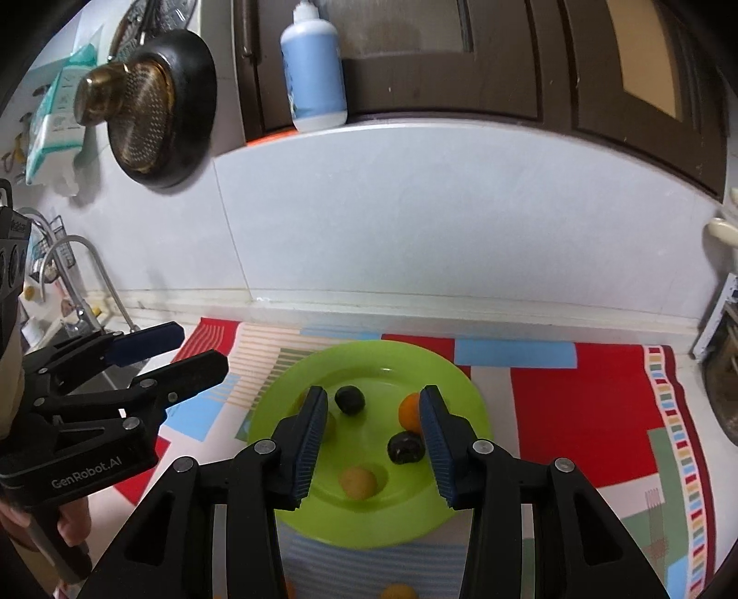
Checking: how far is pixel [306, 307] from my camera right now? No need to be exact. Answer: About 35 cm
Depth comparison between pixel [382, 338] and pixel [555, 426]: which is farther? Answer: Pixel [382, 338]
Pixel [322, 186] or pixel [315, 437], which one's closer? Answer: Pixel [315, 437]
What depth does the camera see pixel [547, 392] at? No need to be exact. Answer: About 26 cm
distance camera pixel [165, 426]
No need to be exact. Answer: About 26 cm
